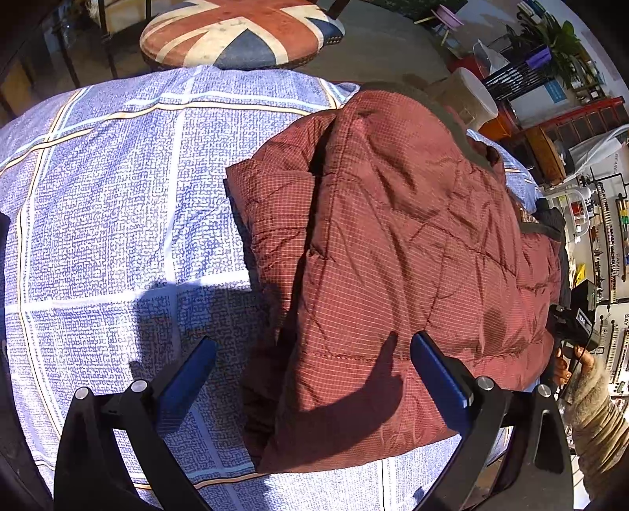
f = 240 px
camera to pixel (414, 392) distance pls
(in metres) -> Approx. 0.123 metres.
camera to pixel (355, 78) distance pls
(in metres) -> Approx. 0.911 metres.
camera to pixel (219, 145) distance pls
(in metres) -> Approx. 0.168 metres.
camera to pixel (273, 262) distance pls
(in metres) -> Approx. 0.123 metres.
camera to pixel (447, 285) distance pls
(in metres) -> Approx. 0.134 metres.
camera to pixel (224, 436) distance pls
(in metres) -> Approx. 0.137 metres.
